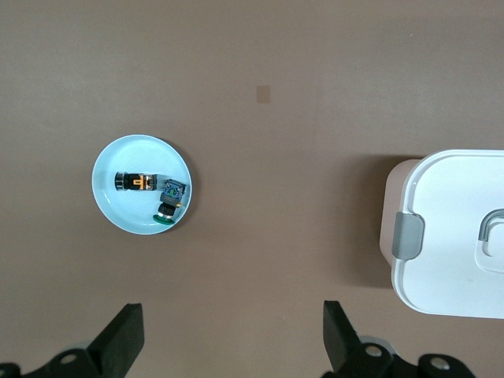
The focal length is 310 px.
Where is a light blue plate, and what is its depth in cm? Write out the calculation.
Location: (126, 213)
Edge pixels: (91, 184), (192, 184)
Apparent size = 192 − 91 = 101 px
True size ≈ 18.5 cm
Distance from the camera = focal length × true size / apparent size = 310 × 18.5 / 101 = 56.8 cm
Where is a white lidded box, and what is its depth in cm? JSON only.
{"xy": [457, 228], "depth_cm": 40.8}
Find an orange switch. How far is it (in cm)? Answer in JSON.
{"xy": [138, 181], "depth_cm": 53.0}
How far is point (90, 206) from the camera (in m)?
0.583
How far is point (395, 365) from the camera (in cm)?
10.0
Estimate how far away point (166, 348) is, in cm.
63.6
